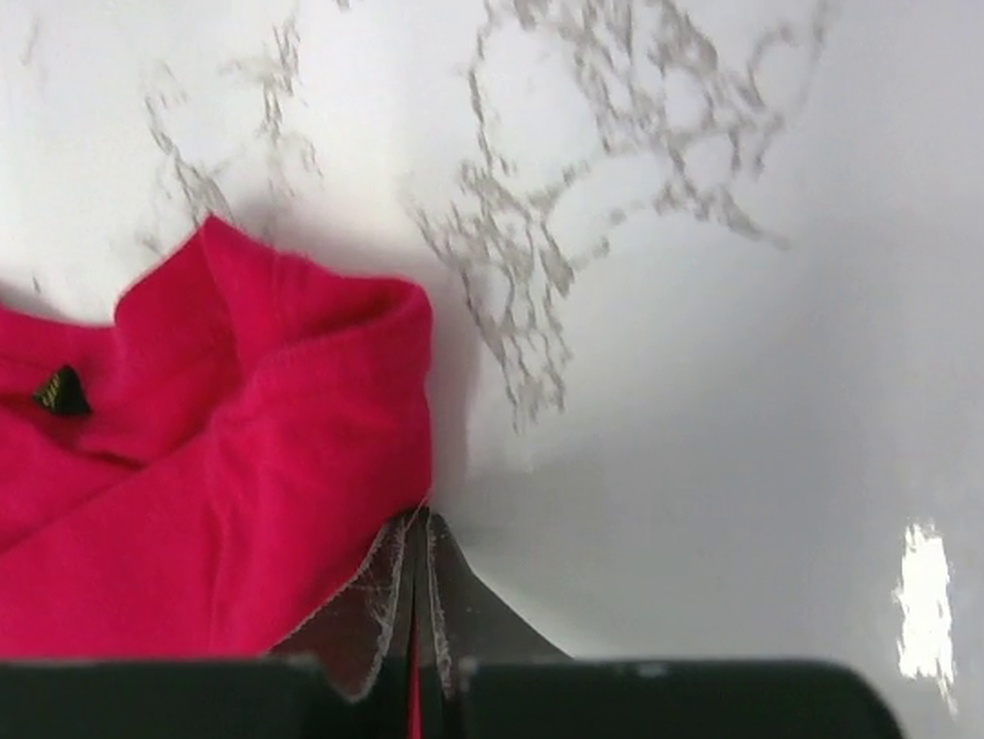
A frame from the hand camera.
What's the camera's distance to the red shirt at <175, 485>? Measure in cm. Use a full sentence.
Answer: The range from the camera to the red shirt at <175, 485> is 17.7 cm.
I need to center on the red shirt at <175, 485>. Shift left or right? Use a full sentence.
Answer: From the hand's current position, the red shirt at <175, 485> is to the left.
